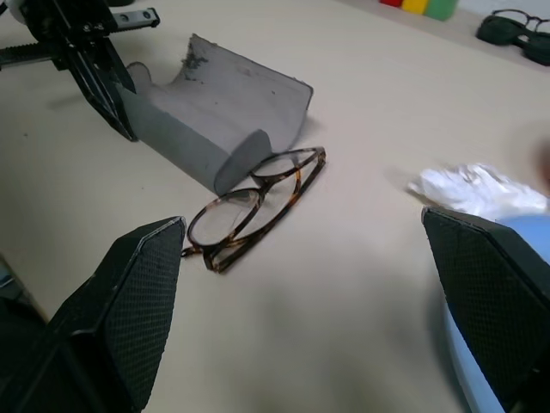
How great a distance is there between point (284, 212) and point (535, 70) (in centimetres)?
46.9

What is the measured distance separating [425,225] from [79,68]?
0.258 m

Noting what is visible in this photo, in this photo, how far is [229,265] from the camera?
19.8cm

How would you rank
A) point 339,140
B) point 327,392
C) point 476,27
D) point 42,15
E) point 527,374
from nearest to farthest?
point 527,374 < point 327,392 < point 42,15 < point 339,140 < point 476,27

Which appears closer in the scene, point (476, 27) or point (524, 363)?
point (524, 363)

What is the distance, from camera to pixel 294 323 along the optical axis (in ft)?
0.579

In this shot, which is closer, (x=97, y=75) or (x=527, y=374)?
(x=527, y=374)

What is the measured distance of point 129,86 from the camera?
0.901 feet

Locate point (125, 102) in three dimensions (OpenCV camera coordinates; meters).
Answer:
(-0.107, -0.074, 0.249)

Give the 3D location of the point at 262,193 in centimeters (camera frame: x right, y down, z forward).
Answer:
(-0.6, -0.7, 24.3)

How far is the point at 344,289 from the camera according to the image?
194 millimetres

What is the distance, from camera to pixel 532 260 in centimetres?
6.6

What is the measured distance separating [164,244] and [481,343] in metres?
0.076

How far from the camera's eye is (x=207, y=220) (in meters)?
0.221

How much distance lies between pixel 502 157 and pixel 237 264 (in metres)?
0.265

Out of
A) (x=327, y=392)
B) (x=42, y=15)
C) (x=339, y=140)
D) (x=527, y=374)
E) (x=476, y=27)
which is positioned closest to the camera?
(x=527, y=374)

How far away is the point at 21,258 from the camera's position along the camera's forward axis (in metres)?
0.187

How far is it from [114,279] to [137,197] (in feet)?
0.576

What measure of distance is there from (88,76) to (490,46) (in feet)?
1.853

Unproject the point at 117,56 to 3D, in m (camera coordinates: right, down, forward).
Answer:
(-0.124, -0.118, 0.270)

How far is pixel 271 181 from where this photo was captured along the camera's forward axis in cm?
24.9

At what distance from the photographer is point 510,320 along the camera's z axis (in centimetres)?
6.4

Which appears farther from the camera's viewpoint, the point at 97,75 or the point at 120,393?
the point at 97,75
